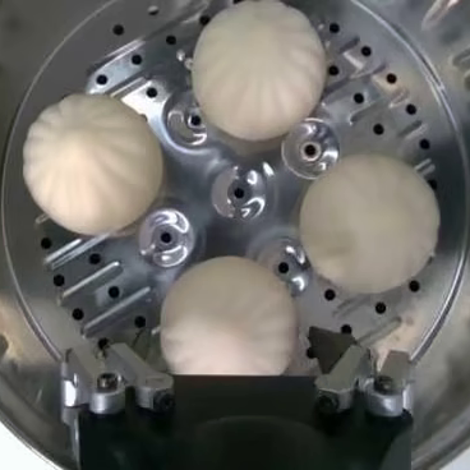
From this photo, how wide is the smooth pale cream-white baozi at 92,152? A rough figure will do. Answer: 3 inches.
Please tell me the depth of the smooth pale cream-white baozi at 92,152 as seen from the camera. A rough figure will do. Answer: 8 inches.
